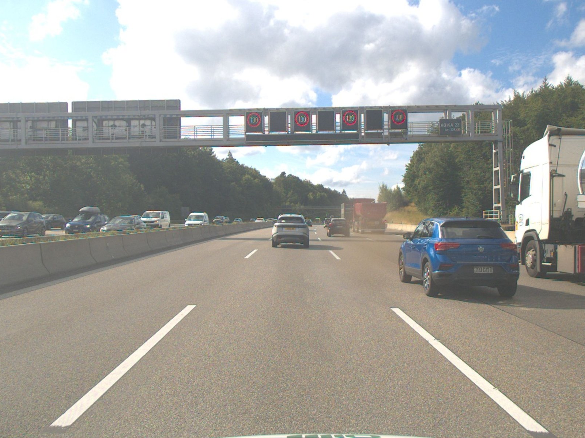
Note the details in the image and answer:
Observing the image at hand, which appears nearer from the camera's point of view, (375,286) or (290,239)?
(375,286)

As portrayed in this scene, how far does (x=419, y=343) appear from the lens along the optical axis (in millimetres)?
7303

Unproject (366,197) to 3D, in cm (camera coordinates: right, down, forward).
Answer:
(846, -235, 6709)

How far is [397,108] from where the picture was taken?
152 feet

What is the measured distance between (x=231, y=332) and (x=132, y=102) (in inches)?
1754

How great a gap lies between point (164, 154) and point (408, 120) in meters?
20.1

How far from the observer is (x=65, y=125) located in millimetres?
49383

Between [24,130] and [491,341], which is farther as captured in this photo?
[24,130]

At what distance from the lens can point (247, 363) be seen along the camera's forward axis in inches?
244

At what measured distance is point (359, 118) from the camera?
1821 inches

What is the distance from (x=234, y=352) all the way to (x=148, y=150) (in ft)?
146

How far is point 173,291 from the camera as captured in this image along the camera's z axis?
40.0 ft

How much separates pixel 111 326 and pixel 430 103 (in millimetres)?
42128

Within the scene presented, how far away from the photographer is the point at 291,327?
325 inches

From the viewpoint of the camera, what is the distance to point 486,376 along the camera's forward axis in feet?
19.0

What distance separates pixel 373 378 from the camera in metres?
5.66

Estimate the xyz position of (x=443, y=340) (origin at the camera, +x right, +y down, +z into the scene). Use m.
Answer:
(1.90, 1.46, 7.39)

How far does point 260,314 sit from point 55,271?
7.78 metres

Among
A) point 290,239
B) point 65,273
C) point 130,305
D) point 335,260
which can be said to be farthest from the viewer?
point 290,239

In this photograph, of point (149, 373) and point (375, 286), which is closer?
point (149, 373)

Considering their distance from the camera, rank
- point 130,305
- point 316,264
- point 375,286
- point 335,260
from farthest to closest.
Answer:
point 335,260
point 316,264
point 375,286
point 130,305

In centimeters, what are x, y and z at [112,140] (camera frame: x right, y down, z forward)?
(-1459, -609, 4800)

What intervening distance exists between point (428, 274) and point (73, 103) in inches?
1732
